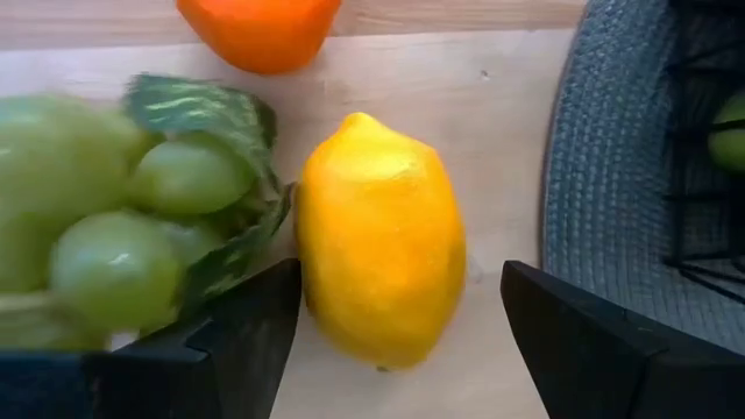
(1) Putting the lemon seen at x=381, y=238 and the orange fruit seen at x=259, y=29 in a lunchbox without changing their sideways order in the image, on which side does the lemon seen at x=381, y=238 end up: left or right?
Solution: right
(2) If a robot misplaced the orange fruit seen at x=259, y=29 onto the lemon seen at x=381, y=238's location, which direction in the image fixes it, right or left?
Solution: left
(3) Calling sorted(objects, key=lambda o: o.y) on pixel coordinates with y pointing down, which is last, the orange fruit seen at x=259, y=29 or the lemon seen at x=381, y=238?
Solution: the lemon
